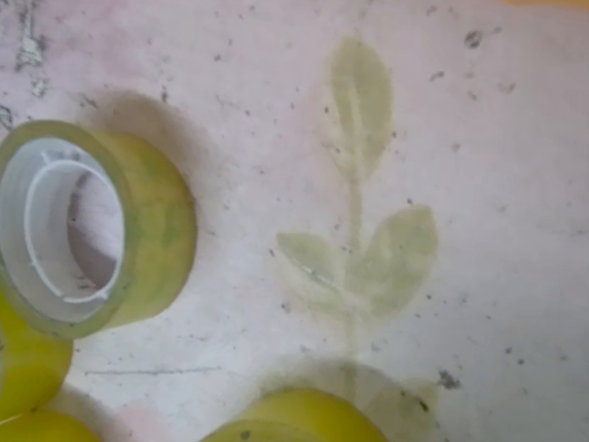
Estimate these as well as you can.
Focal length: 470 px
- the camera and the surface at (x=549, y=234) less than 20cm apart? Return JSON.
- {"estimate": true}
